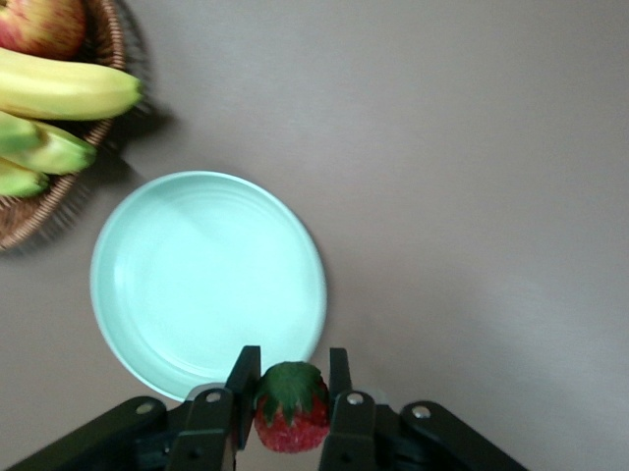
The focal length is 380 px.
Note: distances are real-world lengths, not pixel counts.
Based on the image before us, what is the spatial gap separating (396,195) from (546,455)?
0.25m

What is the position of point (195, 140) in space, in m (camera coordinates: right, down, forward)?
(-0.105, -0.085, 0.325)

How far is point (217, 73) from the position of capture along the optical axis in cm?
31.6

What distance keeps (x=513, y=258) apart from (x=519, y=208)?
0.04 meters

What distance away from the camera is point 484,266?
12.15 inches

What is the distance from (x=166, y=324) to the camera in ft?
1.11

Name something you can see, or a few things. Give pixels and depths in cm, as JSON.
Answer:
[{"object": "strawberry", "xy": [293, 410], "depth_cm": 13.1}]

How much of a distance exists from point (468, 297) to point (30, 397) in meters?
0.42

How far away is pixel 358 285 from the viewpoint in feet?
1.06

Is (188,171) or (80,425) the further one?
(80,425)

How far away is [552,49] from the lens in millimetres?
286

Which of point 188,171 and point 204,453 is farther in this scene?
point 188,171

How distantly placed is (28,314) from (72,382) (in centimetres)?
7.8

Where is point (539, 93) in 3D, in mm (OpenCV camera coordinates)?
(170, -112, 290)

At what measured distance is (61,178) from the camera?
306 millimetres

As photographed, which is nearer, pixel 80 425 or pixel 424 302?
pixel 424 302

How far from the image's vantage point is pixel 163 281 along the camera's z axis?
1.107ft

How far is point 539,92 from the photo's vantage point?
0.29 metres
